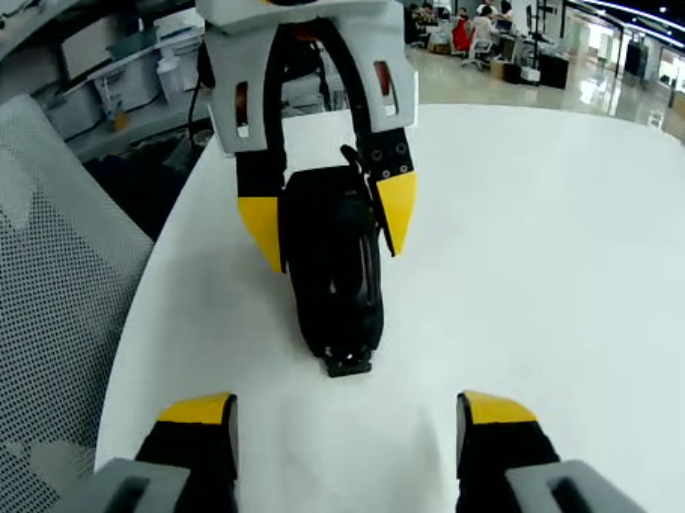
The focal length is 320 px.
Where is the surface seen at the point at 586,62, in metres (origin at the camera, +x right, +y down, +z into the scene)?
(3.905, -3.083, 3.227)

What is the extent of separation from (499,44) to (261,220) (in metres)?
5.04

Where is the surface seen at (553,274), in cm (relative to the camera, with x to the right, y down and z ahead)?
(15.8, 1.5, 20.1)

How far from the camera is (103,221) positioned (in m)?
0.22

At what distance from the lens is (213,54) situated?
0.375 ft

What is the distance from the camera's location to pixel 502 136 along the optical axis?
0.39m

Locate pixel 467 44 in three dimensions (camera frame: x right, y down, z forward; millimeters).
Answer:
(1914, -3249, 3812)

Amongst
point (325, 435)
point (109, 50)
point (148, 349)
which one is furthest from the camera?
point (109, 50)

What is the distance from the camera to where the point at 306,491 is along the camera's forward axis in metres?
0.12

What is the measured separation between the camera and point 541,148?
35.9cm

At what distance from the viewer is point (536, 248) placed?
0.729ft

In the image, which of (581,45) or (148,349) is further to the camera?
(581,45)

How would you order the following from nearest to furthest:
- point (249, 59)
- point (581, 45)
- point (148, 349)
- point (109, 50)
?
1. point (249, 59)
2. point (148, 349)
3. point (109, 50)
4. point (581, 45)

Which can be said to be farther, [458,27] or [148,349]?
[458,27]

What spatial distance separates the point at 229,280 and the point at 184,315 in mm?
43

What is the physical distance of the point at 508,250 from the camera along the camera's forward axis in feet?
0.74

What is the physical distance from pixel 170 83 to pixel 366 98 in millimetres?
1093

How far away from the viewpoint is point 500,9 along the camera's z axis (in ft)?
11.96

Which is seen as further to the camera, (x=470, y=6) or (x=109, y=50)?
(x=470, y=6)

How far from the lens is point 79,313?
18.1cm

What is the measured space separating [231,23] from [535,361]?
225 millimetres

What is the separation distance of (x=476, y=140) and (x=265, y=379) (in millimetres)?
375

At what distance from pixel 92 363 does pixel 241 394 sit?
0.14m
